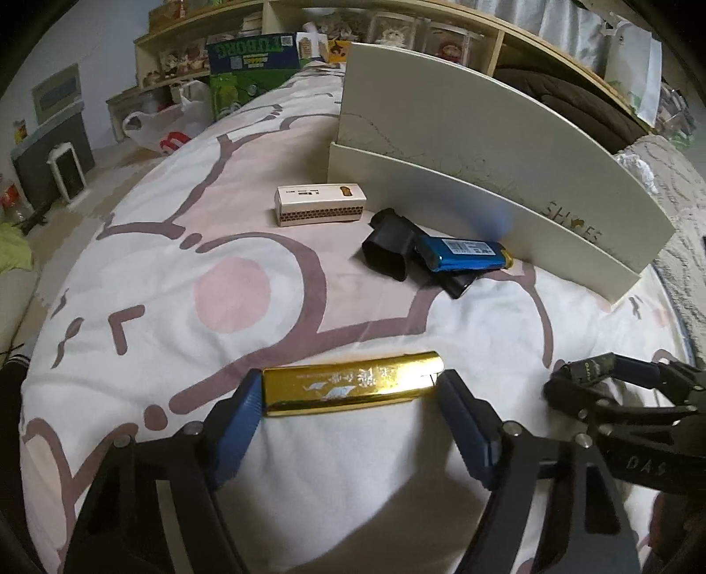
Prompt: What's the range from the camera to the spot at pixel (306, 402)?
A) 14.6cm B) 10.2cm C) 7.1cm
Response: B

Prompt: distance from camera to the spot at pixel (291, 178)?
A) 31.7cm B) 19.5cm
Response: B

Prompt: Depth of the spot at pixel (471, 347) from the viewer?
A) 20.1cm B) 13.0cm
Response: B

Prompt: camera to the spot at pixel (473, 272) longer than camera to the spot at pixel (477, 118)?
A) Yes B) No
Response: A

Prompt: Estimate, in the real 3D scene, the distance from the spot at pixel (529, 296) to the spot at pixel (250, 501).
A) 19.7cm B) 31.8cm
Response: A

